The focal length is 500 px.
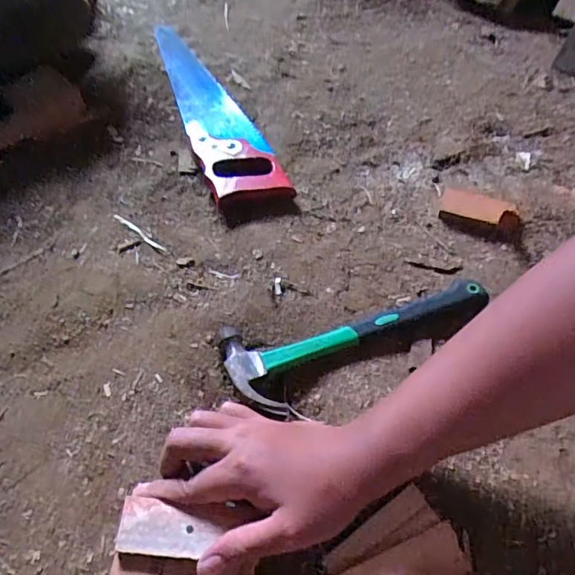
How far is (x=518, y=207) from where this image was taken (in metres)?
0.587

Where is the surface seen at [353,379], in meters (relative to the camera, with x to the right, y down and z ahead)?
(0.061, 0.084, 0.456)

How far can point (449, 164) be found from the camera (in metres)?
0.633

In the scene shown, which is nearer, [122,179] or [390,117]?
[122,179]

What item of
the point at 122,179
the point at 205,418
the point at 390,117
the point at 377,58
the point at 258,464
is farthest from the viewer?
the point at 377,58

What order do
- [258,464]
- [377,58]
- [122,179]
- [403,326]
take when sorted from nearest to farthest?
[258,464]
[403,326]
[122,179]
[377,58]

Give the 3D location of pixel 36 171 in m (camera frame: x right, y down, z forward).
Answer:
(-0.304, -0.141, 0.605)

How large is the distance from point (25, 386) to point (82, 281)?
11.6 centimetres

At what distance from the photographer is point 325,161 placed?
62.9 centimetres

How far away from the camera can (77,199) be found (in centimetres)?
58.1

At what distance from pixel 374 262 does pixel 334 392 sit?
0.157 meters

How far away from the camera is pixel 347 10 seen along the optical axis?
876mm

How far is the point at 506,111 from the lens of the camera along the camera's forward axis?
689 millimetres

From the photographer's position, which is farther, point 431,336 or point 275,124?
point 275,124

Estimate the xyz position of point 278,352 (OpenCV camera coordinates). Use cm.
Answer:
(-0.8, 5.9, 45.6)

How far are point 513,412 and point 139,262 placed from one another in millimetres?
378

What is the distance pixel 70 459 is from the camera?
406 mm

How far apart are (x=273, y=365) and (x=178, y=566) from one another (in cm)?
17.1

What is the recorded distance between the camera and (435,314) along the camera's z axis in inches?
18.56

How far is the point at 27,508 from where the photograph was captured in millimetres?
385

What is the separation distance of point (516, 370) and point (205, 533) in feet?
0.794

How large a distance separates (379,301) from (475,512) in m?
0.205

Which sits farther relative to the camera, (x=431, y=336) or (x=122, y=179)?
(x=122, y=179)
